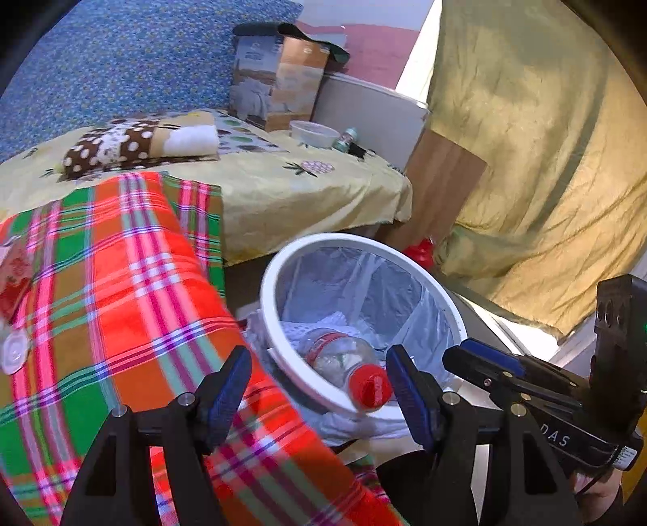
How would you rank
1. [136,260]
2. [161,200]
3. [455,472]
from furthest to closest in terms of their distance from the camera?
[161,200], [136,260], [455,472]

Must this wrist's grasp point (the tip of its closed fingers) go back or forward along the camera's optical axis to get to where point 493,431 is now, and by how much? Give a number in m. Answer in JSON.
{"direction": "back", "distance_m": 0.074}

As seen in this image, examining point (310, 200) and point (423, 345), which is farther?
point (310, 200)

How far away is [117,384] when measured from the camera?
117 millimetres

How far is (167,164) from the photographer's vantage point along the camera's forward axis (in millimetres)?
509

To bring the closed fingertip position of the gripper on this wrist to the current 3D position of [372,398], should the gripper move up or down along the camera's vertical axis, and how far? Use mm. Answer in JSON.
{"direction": "down", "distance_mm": 42}

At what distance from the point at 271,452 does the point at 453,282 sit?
108.2cm

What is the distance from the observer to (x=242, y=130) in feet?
2.98

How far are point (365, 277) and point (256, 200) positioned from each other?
1.075 ft

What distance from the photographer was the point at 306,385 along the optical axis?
173 millimetres

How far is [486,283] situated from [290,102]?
4.055 feet

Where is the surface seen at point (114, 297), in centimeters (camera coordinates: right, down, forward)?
(-17.3, 1.1, 15.6)

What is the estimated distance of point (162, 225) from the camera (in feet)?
0.77

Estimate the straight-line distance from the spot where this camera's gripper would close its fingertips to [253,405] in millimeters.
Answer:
65

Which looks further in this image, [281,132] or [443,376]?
[281,132]

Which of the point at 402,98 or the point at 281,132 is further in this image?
the point at 281,132

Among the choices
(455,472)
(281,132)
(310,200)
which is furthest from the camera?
(281,132)

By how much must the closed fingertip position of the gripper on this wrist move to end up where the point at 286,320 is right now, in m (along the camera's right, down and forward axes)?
(-0.047, 0.015, 0.208)

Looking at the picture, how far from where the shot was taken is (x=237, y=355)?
104mm

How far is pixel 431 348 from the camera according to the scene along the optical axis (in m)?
0.30

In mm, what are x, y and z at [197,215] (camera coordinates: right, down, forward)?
(-221, -123, 397)

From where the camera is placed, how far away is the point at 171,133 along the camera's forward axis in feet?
1.57

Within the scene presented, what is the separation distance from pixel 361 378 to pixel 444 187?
0.96m

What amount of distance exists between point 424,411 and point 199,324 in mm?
165

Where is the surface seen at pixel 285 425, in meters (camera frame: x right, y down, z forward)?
(-0.023, 0.093, 0.144)

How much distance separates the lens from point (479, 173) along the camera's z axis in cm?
73.5

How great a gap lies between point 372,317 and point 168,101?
1.38m
